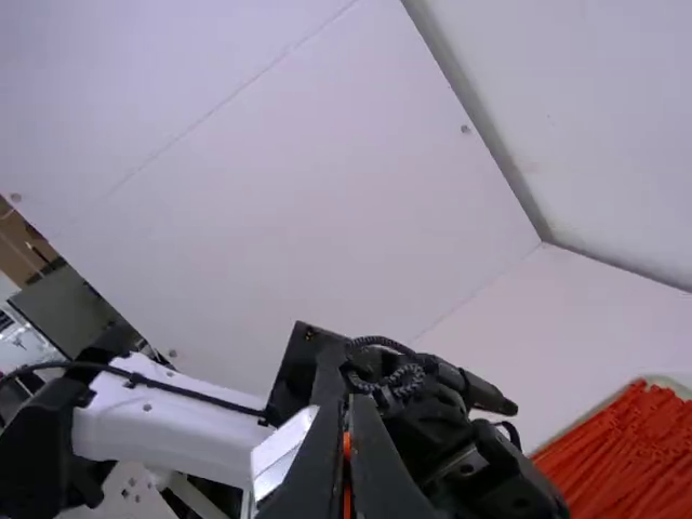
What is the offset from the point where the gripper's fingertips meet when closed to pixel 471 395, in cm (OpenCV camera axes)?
(7.7, 4.7, 16.9)

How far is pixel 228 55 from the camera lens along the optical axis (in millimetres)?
731

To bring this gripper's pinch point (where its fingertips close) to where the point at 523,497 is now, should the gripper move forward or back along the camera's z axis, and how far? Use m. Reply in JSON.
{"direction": "forward", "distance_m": 0.092}

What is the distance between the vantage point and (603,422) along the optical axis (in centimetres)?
50.4

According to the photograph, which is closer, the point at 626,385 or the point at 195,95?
the point at 626,385

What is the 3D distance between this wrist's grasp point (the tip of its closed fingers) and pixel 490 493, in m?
0.13

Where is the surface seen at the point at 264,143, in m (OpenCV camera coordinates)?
(-0.153, -0.223, 0.779)

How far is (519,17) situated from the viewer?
23.02 inches

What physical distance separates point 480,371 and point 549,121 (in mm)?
424

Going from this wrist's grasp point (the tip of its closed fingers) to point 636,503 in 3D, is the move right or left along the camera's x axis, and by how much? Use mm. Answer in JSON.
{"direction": "right", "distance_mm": 286}

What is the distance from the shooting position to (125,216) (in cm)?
77.4

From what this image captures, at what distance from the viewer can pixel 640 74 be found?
47.2cm

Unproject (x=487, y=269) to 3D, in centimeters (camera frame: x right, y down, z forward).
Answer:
(30.0, 1.1, 91.2)

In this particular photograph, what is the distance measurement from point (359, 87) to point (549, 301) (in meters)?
0.52

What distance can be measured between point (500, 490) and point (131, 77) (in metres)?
0.80

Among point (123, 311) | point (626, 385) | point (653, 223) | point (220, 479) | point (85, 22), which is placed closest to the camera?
point (220, 479)

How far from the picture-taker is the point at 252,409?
300 millimetres

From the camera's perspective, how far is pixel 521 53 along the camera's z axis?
62.7 cm

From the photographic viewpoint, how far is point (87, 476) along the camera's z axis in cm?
30.2

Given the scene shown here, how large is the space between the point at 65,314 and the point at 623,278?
5.968 ft

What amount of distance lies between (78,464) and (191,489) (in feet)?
3.47

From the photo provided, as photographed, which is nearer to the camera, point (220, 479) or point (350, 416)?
point (350, 416)

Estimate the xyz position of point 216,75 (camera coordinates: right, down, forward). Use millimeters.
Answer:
(-228, -331, 736)

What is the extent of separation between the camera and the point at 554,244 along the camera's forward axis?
91.5cm

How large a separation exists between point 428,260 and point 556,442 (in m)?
0.44

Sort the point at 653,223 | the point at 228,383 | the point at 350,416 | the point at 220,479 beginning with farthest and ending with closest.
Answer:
the point at 228,383
the point at 653,223
the point at 220,479
the point at 350,416

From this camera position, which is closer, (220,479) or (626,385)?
(220,479)
